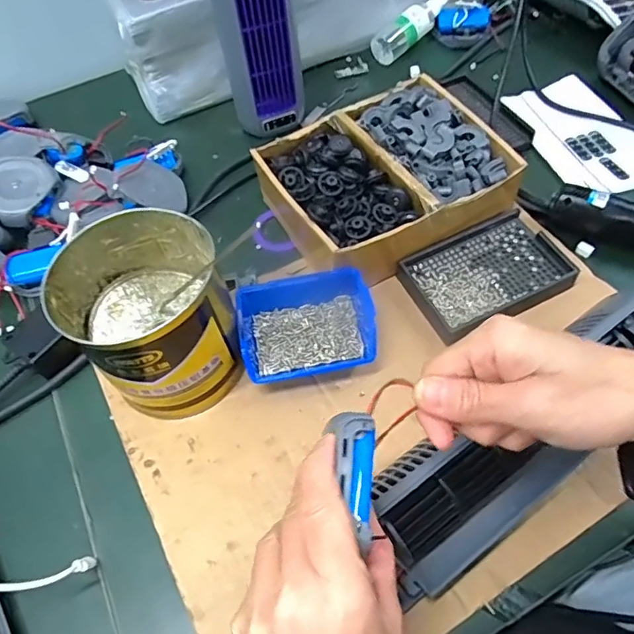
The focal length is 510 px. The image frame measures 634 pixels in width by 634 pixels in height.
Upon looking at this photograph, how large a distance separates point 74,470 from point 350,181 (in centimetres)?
34.2

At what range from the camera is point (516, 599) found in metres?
0.342

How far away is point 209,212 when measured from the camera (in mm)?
557

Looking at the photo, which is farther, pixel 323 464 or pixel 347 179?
pixel 347 179

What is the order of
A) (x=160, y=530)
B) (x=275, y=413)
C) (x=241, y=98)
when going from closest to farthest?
(x=160, y=530)
(x=275, y=413)
(x=241, y=98)

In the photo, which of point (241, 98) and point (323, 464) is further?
point (241, 98)

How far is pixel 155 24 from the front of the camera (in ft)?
1.852

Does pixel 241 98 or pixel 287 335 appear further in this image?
pixel 241 98

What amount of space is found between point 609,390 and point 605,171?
40.7 centimetres

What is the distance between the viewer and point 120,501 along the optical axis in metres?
0.392

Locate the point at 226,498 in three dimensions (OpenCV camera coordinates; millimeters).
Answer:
(-68, 138, 387)

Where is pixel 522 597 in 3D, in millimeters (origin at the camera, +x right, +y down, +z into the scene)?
(138, 188, 343)

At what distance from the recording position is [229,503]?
38.6 centimetres

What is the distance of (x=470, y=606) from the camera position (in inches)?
13.31

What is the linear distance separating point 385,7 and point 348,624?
28.78 inches

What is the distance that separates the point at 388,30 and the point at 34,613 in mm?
718

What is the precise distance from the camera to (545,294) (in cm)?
45.2

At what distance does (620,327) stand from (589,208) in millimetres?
150

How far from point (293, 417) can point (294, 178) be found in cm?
21.7

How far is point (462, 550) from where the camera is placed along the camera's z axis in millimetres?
330

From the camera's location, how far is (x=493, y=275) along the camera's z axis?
464mm

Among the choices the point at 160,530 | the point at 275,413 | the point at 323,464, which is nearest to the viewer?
the point at 323,464

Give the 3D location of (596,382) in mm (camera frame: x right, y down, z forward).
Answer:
(123, 29, 226)
